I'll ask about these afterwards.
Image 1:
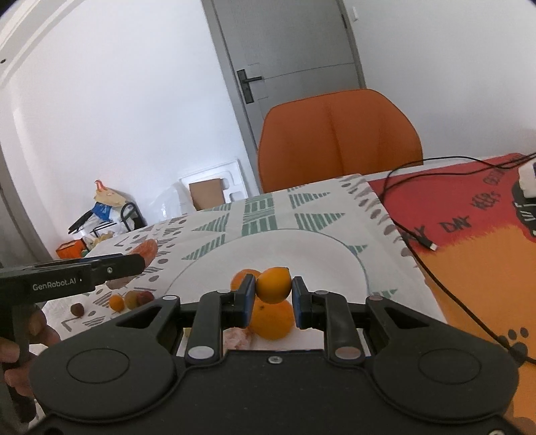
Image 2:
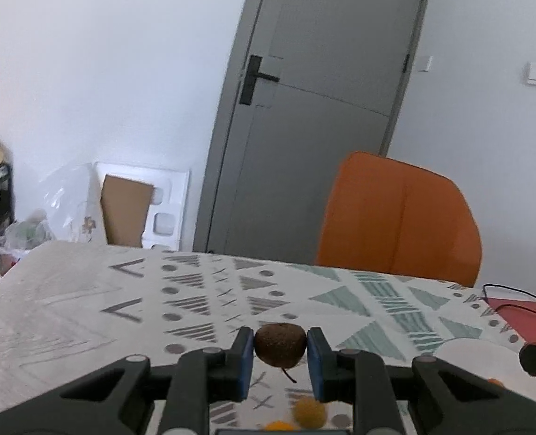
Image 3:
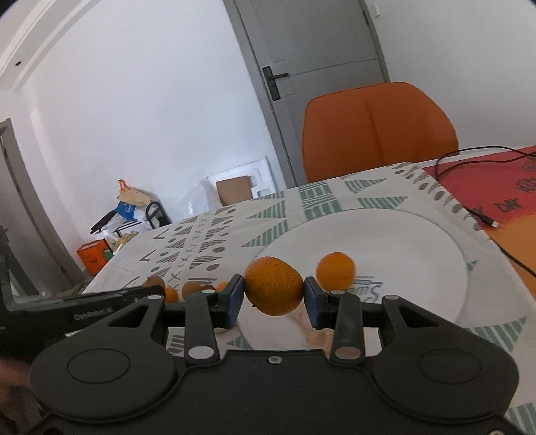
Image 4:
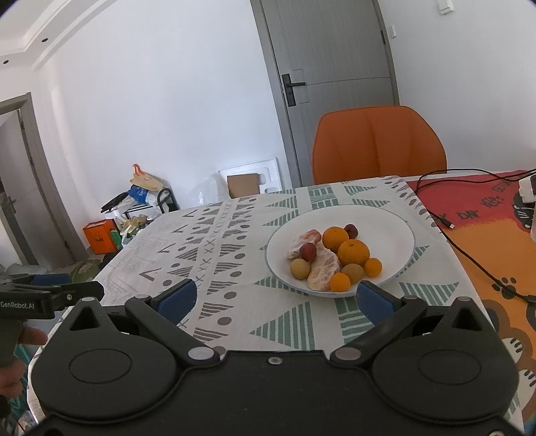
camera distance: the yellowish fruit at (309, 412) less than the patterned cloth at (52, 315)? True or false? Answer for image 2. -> true
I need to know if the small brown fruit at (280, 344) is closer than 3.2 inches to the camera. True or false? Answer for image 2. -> false
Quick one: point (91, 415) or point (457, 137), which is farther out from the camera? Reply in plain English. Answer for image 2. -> That's point (457, 137).
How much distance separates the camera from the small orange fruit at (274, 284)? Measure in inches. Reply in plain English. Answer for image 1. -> Close to 4.9 inches.
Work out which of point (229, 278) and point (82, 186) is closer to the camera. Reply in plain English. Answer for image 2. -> I'd say point (229, 278).
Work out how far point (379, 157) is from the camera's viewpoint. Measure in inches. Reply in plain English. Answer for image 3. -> Looks like 26.4 inches.
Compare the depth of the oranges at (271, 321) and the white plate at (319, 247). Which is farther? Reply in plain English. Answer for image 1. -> The white plate is more distant.
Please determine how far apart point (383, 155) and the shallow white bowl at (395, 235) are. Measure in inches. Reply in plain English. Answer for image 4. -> About 22.1 inches apart.
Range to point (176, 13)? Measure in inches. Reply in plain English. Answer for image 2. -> 51.9 inches or so.
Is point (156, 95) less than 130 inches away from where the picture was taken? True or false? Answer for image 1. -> true
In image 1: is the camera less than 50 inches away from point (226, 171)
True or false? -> false
